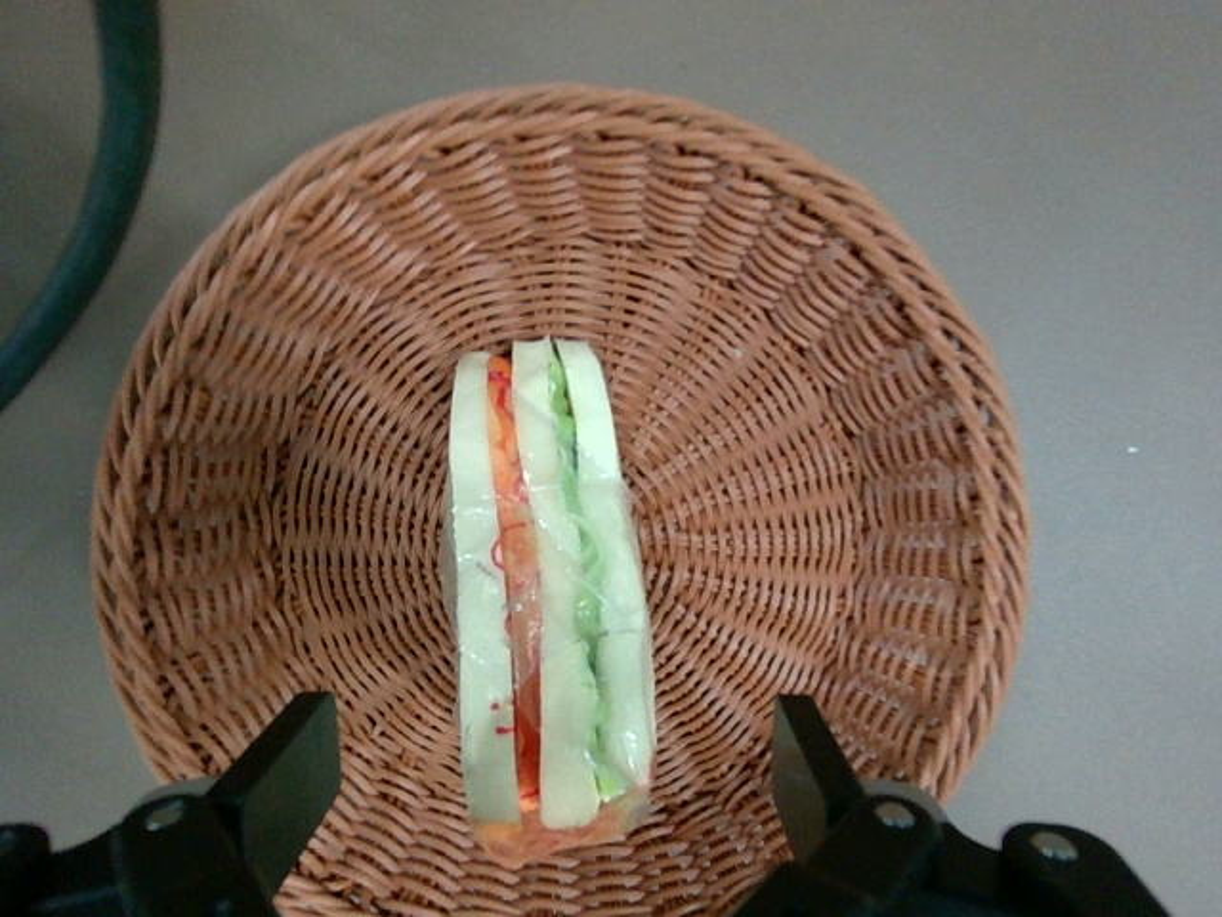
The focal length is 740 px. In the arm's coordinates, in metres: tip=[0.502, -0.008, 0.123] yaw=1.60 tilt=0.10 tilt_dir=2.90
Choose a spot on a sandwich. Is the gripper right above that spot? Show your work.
Sandwich: pixel (545, 610)
Going straight down, the gripper lands at: (563, 683)
Gap right in the picture: about -0.005 m
Gap up in the picture: about 0.014 m
Picture right, in the arm's axes = (cos(yaw), sin(yaw)) = (cos(1.60), sin(1.60)) = (-0.029, 1.000)
Picture up, in the arm's axes = (-sin(yaw), cos(yaw)) = (-1.000, -0.029)
Move = gap right * picture right + gap up * picture up = -0.005 * (-0.029, 1.000) + 0.014 * (-1.000, -0.029) = (-0.014, -0.005) m
New position = tip + move = (0.502, -0.008) + (-0.014, -0.005) = (0.488, -0.013) m
Length of the move = sqrt((-0.014)^2 + (-0.005)^2) = 0.015 m
Lined up (within 0.02 m)? 0.015 < 0.02, so yes
